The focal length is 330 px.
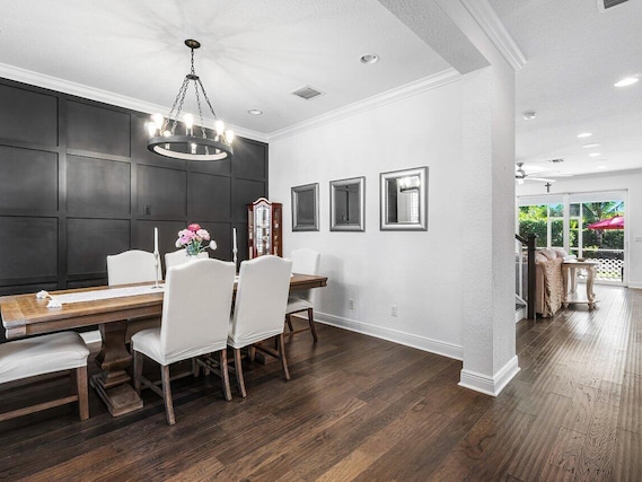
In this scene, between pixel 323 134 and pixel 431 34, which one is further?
pixel 323 134

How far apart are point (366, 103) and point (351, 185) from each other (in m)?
0.97

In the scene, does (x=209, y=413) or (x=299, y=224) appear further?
(x=299, y=224)

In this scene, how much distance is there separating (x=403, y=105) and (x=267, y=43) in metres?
1.59

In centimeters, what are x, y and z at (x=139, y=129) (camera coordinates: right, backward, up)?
(-221, -406, 136)

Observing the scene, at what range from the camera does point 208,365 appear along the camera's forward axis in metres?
2.76

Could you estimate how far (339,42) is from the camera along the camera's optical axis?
272 cm

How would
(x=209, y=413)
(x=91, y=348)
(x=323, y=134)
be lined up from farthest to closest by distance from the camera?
(x=323, y=134), (x=91, y=348), (x=209, y=413)

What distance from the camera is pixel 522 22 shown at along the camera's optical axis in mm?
2370

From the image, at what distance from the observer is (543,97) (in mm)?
3737

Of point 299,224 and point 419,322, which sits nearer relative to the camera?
point 419,322

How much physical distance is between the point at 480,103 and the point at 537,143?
4082 millimetres

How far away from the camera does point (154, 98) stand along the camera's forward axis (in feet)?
12.9

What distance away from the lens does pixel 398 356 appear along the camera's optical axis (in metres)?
3.29

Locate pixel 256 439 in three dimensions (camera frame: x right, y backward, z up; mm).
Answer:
(-383, -1977, -1183)

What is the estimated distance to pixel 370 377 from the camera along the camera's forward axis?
2812 mm

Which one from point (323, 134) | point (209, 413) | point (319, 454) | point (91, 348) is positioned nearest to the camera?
point (319, 454)

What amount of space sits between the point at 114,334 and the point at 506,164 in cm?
339

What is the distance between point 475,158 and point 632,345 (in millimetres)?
2993

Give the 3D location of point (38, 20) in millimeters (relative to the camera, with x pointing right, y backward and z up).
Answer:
(-2106, -2488, 1643)

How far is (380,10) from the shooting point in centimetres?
232

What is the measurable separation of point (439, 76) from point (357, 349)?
2858 millimetres

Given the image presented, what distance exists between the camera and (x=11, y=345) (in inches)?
86.1
